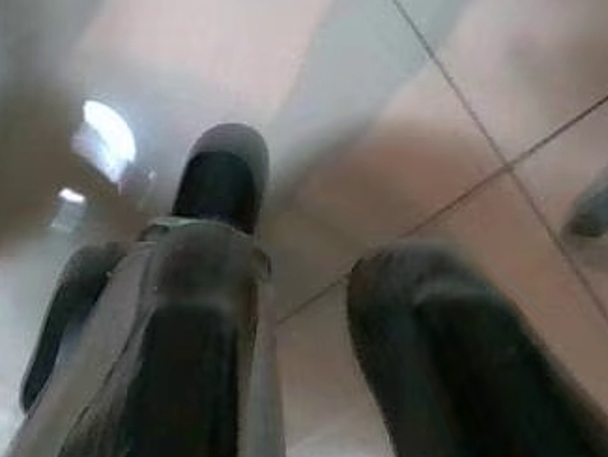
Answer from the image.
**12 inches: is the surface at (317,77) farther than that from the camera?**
yes

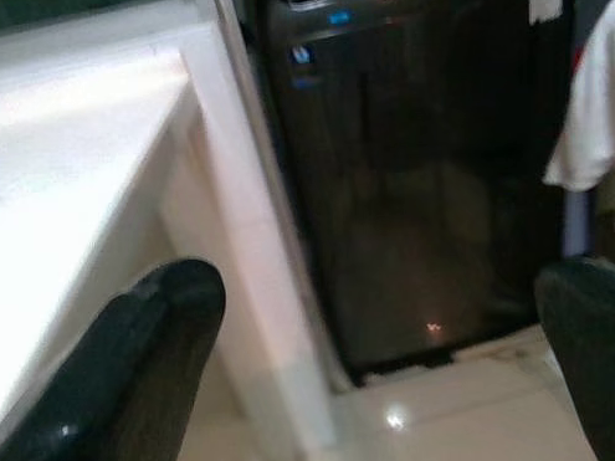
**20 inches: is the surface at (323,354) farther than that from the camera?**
yes

